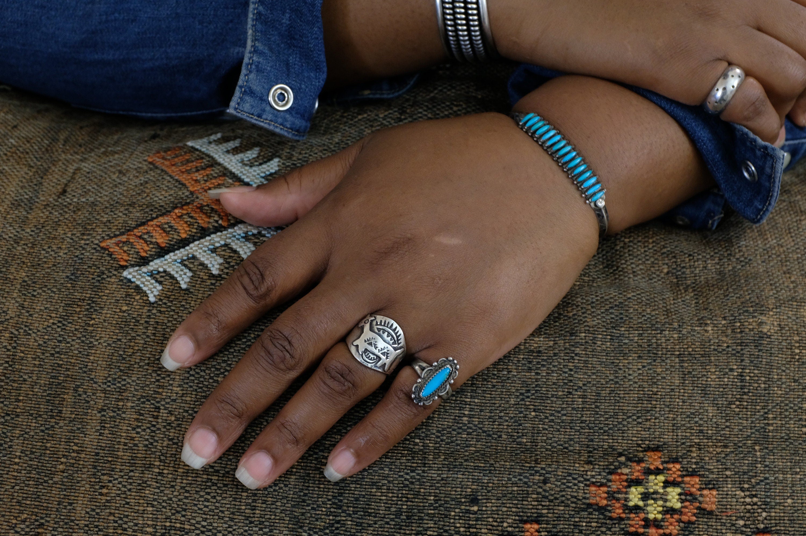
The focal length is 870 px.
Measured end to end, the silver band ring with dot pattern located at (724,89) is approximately 22 millimetres.
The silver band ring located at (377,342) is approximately 20 millimetres in width.
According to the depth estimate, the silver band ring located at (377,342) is 313 millimetres from the camera.
